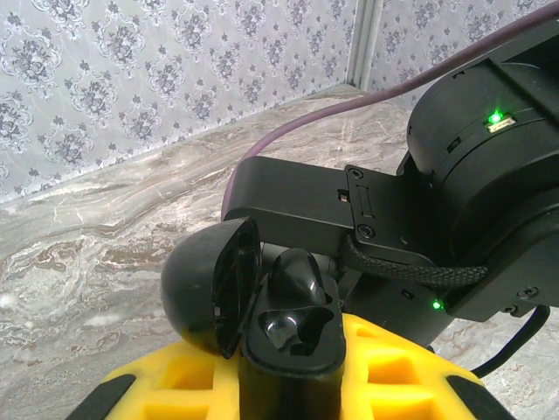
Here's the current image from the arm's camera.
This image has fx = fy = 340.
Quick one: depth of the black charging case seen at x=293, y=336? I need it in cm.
~7.2 cm
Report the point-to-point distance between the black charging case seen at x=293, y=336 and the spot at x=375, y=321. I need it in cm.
~10.6 cm
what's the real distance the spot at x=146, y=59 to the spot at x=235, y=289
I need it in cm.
~55.1 cm
